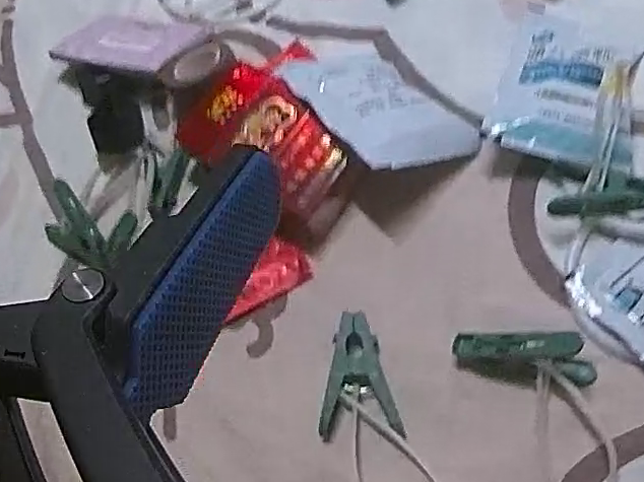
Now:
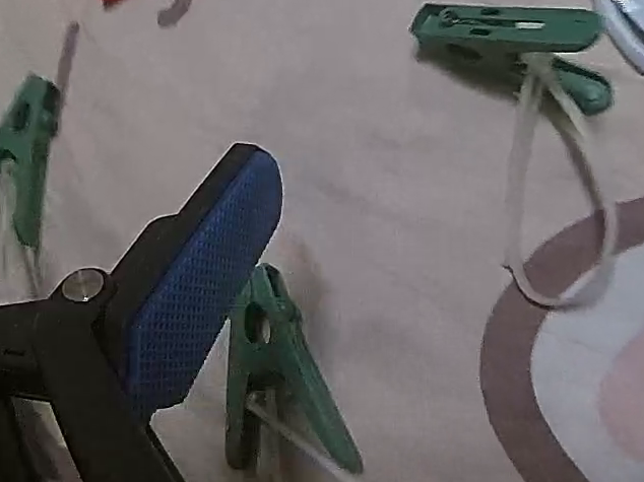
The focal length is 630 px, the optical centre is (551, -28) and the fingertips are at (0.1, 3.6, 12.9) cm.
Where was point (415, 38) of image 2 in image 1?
[455, 355]
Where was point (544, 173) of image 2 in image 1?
[560, 427]
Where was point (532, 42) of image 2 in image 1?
[539, 354]
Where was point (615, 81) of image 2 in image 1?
[595, 363]
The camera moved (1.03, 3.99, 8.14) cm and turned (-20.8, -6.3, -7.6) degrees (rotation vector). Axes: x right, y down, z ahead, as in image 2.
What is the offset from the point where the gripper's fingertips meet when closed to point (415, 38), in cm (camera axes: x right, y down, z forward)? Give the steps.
In image 1: (455, 355)
Lens distortion: too large to triangulate
Estimated depth ~ 15.6 cm
Right of the camera = (x - centre x) * depth / focal length = (415 - 551) * 15.6 / 630 = -3.4 cm
Down from the camera = (y - centre y) * depth / focal length = (38 - (-28)) * 15.6 / 630 = 1.6 cm
From the fingertips = (right, down, depth) - fingertips = (-3.4, 1.6, 15.6) - (0.1, 3.6, 12.9) = (-3.5, -2.0, 2.7) cm
Between the fingers? no
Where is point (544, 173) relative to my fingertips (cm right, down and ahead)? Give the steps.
In image 1: (560, 427)
Lens distortion: too large to triangulate
Estimated depth ~ 14.5 cm
Right of the camera ~ -0.2 cm
Down from the camera ~ 4.8 cm
From the fingertips = (right, down, depth) - fingertips = (-0.2, 4.8, 14.5) - (0.1, 3.6, 12.9) = (-0.3, 1.2, 1.6) cm
Between the fingers? maybe
